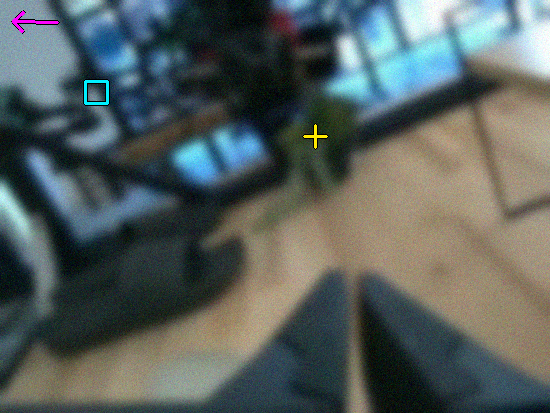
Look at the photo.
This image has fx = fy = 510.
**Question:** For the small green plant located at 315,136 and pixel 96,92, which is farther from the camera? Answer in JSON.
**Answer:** {"estimate": "pixel 96,92"}

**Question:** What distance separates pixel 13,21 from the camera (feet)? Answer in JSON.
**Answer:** {"estimate_ft": 10.3}

